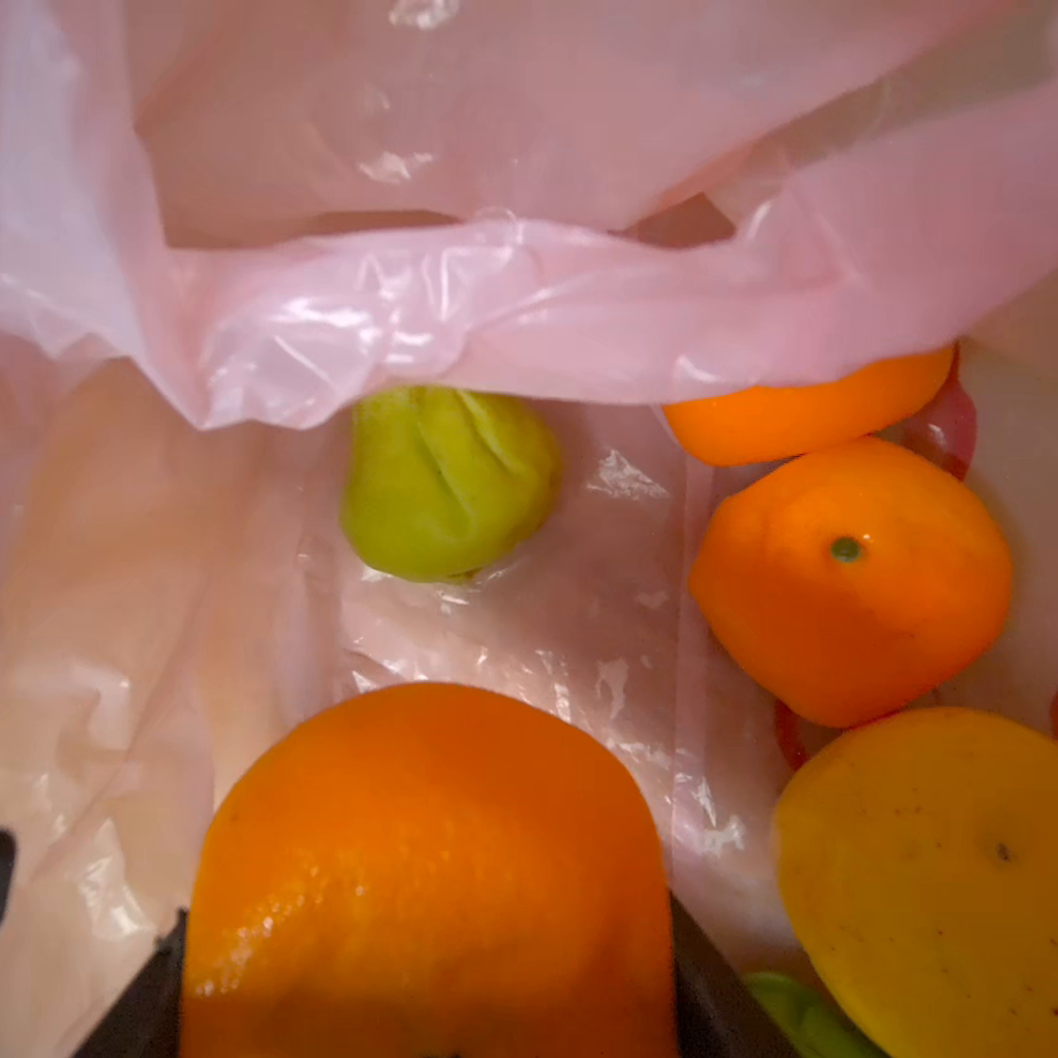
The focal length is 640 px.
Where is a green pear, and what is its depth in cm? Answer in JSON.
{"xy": [459, 461], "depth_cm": 18.0}
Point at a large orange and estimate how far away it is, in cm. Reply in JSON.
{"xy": [763, 425], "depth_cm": 17.4}
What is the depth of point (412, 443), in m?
0.184
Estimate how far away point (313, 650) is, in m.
0.247
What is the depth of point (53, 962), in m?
0.248
